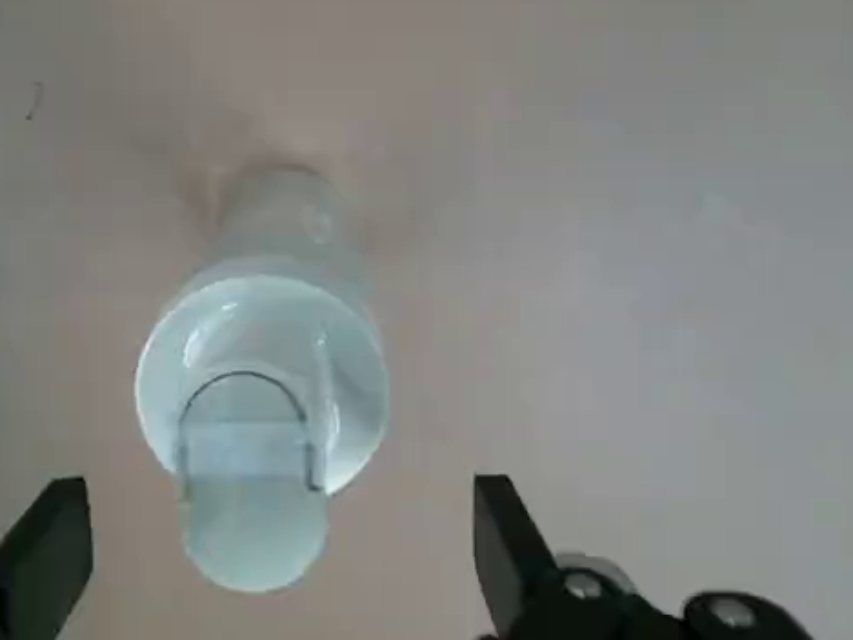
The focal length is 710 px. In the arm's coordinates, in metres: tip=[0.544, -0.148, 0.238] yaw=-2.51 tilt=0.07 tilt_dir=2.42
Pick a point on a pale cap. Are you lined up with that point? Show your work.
Pale cap: pixel (260, 402)
Going straight down, the gripper lands at: (287, 486)
Gap right in the image ≈ -0.004 m
Gap up in the image ≈ 0.027 m
Image right, in the arm's axes = (cos(yaw), sin(yaw)) = (cos(-2.51), sin(-2.51)) = (-0.807, -0.590)
Image up, in the arm's axes = (-sin(yaw), cos(yaw)) = (0.590, -0.807)
Move = gap right * image right + gap up * image up = -0.004 * (-0.807, -0.590) + 0.027 * (0.590, -0.807) = (0.019, -0.019) m
Goal = tip + move = (0.544, -0.148) + (0.019, -0.019) = (0.563, -0.167) m
Length of the move = sqrt(0.019^2 + (-0.019)^2) = 0.027 m
Lined up (within 0.02 m)? 0.027 >= 0.02, so no
